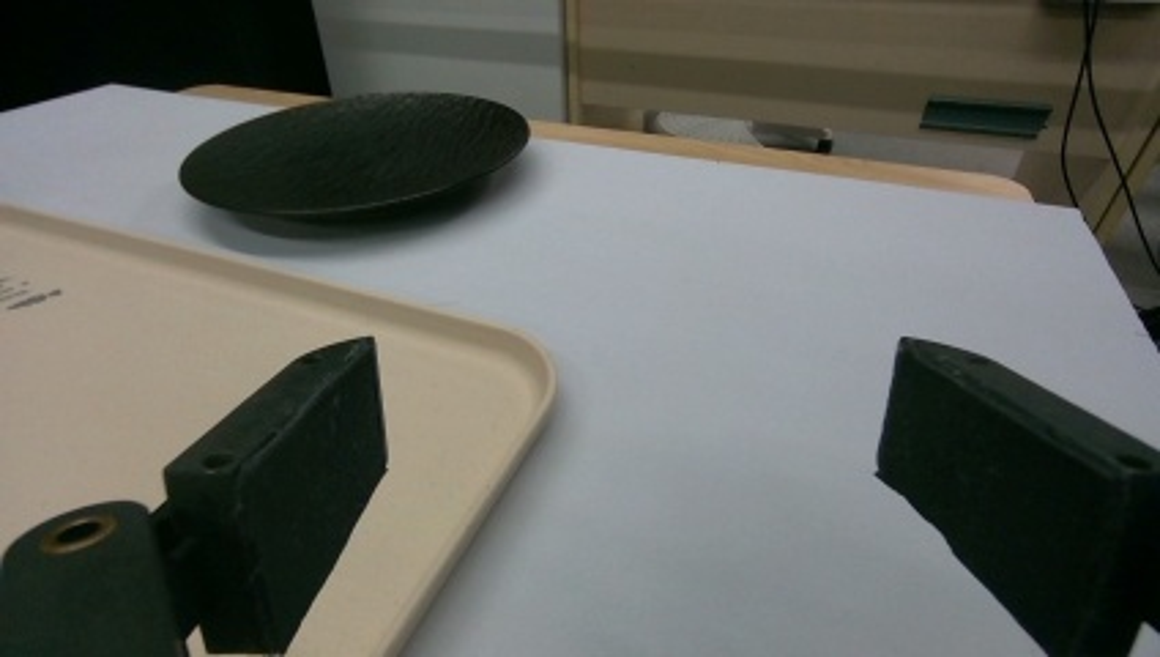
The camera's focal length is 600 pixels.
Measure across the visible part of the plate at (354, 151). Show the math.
Physical size ≈ 20.5 cm
Edge pixels: (182, 181), (529, 135)
Size in the image = √((529 − 182)² + (181 − 135)²) = 350 px
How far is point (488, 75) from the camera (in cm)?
151.4
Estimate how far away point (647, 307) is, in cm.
26.4
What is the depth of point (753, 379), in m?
0.23
